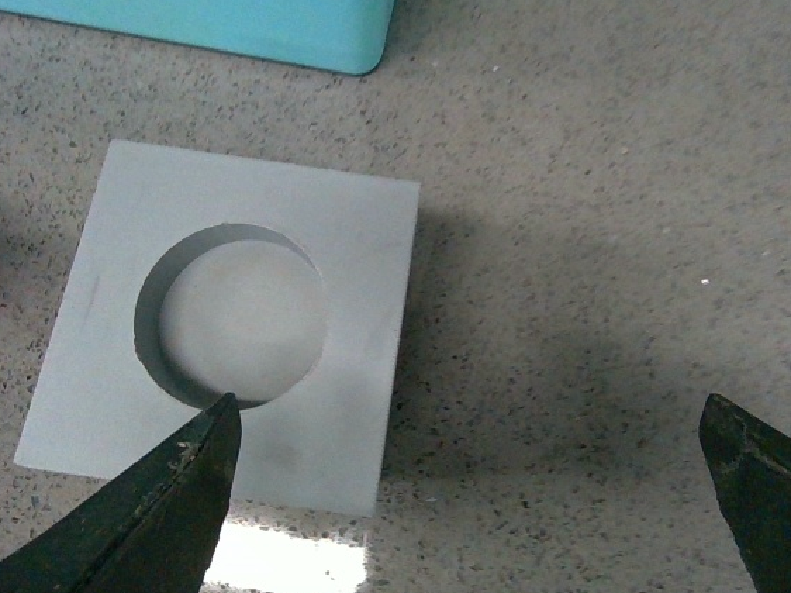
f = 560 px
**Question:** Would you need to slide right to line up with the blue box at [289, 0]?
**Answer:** No.

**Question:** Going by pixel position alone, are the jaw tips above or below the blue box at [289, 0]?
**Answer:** The jaw tips appear below the blue box at [289, 0] in the photo.

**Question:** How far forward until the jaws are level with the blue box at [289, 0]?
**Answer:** The blue box at [289, 0] is 152 mm ahead.

